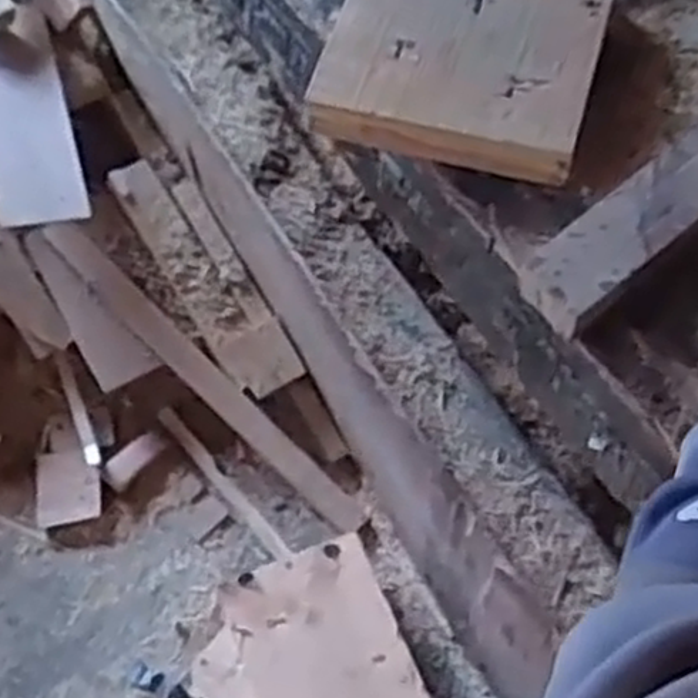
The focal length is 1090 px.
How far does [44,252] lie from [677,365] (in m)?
0.960

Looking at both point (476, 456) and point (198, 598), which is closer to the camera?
point (476, 456)

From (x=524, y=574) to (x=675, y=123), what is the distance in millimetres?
440

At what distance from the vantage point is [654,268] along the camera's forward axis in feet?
2.555

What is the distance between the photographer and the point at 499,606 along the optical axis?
115.0 centimetres

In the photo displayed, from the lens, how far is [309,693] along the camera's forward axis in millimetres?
1296

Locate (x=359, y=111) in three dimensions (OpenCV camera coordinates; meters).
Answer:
(0.008, -0.179, 0.840)

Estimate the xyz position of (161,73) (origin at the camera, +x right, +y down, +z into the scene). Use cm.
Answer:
(-23.7, -34.8, 141.1)

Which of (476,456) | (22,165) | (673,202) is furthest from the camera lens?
(22,165)

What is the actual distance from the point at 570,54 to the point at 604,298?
8.52 inches

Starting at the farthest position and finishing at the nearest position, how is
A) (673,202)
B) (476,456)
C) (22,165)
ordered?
(22,165) → (476,456) → (673,202)

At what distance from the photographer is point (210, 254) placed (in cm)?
149.5

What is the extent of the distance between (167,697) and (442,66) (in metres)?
0.877

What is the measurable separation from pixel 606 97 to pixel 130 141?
83.0cm

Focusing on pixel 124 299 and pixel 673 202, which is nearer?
pixel 673 202

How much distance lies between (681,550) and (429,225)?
0.513 m

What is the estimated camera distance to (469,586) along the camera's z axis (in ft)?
3.956

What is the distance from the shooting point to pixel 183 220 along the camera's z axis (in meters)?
1.501

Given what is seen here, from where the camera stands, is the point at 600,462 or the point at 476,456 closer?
the point at 600,462

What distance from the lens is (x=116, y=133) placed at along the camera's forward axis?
1544 mm

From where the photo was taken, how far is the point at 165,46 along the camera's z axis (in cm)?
140.5

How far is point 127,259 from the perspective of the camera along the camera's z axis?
149.5 cm

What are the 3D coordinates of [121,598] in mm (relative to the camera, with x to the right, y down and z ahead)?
(-298, 329, 1421)
